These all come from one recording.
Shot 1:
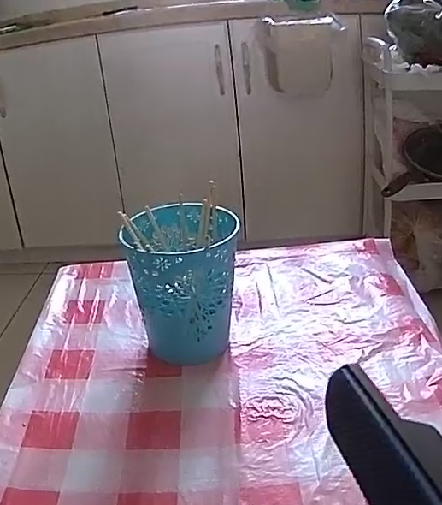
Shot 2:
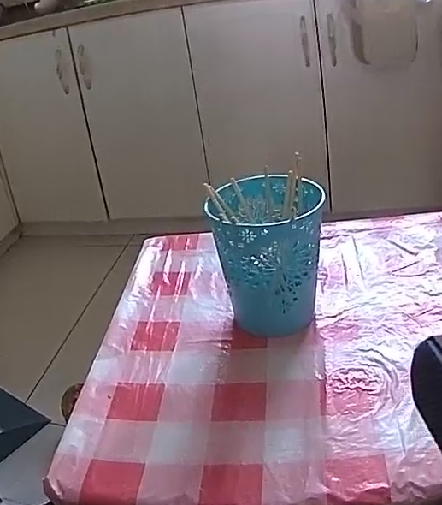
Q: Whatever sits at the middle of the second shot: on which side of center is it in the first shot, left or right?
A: Left
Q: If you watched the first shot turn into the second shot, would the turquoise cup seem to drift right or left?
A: Right
